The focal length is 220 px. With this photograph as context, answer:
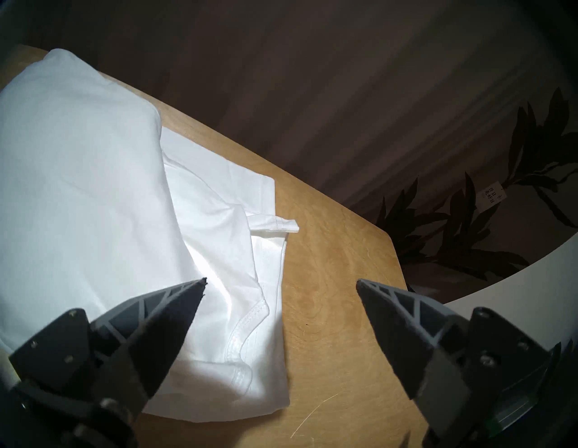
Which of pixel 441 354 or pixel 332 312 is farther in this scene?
pixel 332 312

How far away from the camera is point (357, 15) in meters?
0.512

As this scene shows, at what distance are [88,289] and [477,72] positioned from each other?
3.603ft

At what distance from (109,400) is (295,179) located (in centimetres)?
34.3

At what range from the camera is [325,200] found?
38.4 centimetres

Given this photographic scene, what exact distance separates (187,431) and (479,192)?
1053 millimetres

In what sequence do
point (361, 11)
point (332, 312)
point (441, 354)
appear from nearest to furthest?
1. point (441, 354)
2. point (332, 312)
3. point (361, 11)

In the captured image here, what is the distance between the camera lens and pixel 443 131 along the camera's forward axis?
79.5 cm

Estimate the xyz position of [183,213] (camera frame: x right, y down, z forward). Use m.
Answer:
(-0.087, -0.008, 0.183)

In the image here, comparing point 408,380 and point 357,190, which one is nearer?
point 408,380

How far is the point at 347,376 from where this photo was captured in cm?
22.5

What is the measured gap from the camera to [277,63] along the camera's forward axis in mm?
629

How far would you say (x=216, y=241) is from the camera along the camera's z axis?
175mm

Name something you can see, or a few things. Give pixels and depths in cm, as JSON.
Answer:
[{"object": "shirt", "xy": [81, 193], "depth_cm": 13.6}]

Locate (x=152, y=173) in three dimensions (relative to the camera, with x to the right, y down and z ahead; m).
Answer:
(-0.097, -0.036, 0.152)

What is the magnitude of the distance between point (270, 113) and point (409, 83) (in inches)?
19.30

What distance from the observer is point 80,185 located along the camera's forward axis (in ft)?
0.443

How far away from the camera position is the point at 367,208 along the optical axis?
3.849 ft
